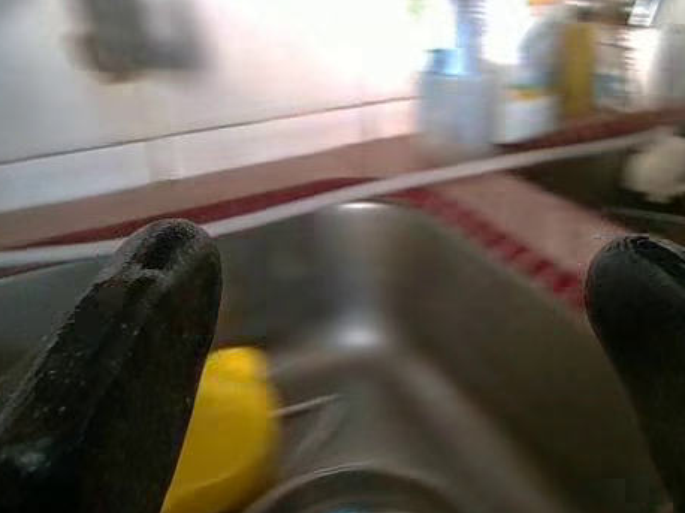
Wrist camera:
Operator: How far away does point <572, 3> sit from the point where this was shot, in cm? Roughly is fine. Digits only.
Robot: 60
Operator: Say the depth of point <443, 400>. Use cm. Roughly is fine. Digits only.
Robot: 45
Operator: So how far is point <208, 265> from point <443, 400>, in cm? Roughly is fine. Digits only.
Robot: 38
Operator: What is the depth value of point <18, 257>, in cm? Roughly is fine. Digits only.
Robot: 39
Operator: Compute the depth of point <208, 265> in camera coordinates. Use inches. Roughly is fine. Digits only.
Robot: 4
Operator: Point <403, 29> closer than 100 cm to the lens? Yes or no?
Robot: Yes.
